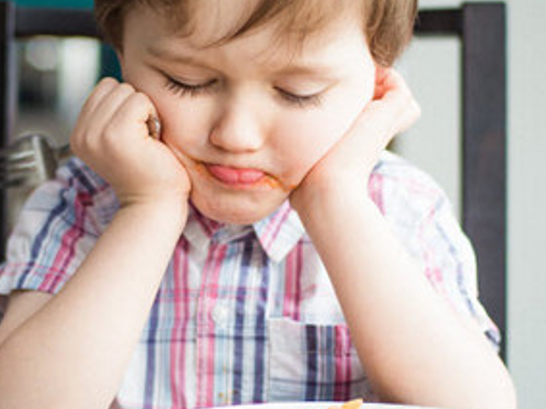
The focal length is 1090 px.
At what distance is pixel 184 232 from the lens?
0.97 meters

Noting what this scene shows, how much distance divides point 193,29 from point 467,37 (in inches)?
12.0

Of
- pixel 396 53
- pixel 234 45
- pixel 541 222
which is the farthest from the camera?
pixel 541 222

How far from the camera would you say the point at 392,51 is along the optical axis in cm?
88

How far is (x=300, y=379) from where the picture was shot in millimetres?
951

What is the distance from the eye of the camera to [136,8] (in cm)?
80

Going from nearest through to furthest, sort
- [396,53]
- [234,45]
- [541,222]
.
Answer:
[234,45]
[396,53]
[541,222]

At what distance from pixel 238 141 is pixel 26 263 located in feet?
0.83

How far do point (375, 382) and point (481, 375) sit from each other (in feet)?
0.26

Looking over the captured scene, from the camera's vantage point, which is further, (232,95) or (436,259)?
(436,259)

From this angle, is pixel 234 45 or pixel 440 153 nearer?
pixel 234 45

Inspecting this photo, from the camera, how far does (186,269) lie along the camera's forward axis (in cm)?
97

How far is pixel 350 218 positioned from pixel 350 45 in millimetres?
128

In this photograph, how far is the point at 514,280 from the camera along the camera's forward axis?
1294mm

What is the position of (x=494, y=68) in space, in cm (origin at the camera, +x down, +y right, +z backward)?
(-12, 19, -96)

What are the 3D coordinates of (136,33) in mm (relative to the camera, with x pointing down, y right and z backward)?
(-127, -102, -808)

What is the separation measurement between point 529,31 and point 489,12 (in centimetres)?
31

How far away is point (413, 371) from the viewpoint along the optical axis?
80cm

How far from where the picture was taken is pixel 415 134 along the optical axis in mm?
1324

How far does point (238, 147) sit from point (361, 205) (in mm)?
116

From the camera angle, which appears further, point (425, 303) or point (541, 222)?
point (541, 222)

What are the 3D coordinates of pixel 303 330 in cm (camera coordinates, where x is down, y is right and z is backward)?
(11, 3, -95)

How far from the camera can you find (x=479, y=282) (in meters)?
0.96
